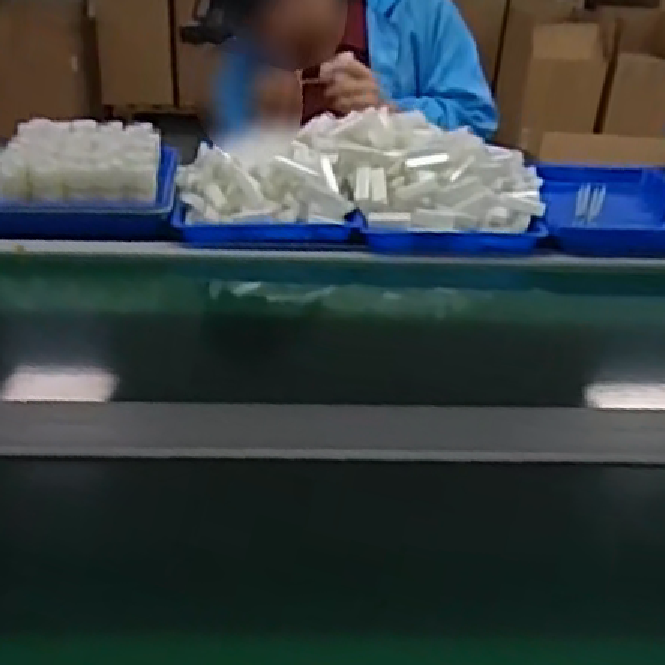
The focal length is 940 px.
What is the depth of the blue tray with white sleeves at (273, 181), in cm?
129.8
